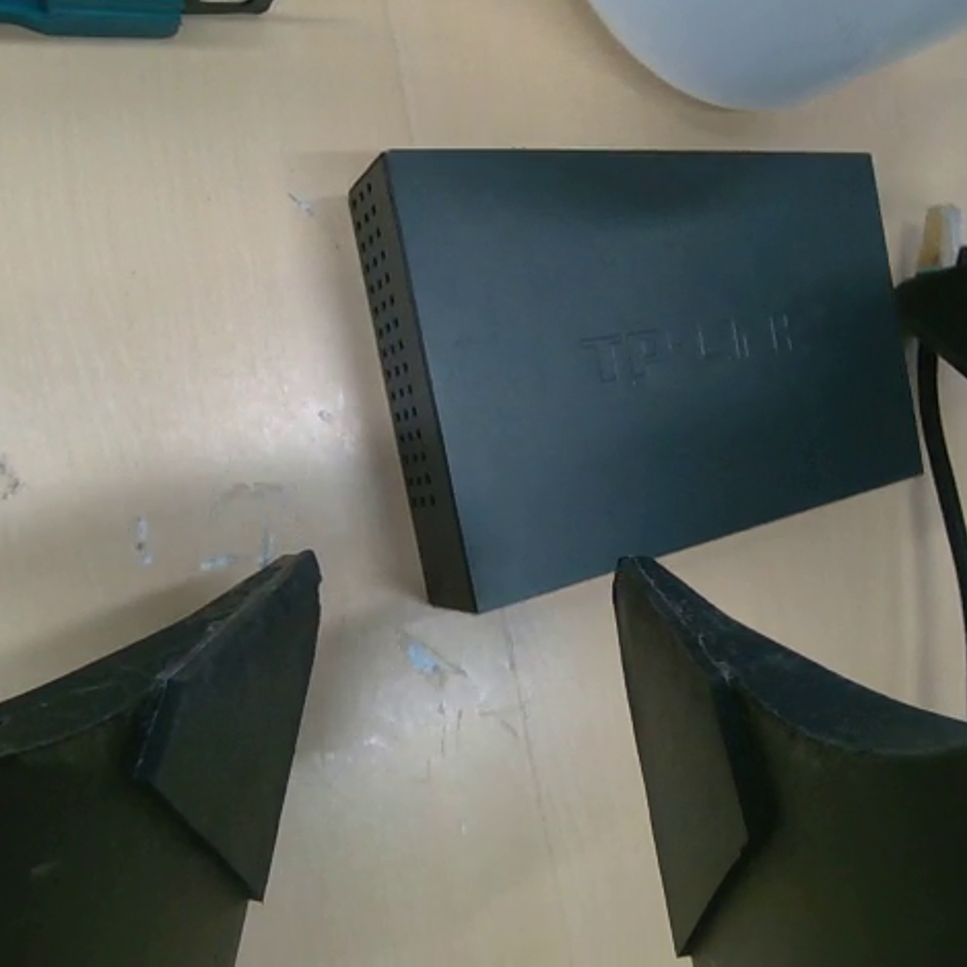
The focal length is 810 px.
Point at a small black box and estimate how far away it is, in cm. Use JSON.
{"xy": [642, 357], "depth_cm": 19.4}
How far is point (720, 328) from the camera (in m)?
0.207
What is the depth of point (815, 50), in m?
0.192
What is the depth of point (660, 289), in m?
0.198
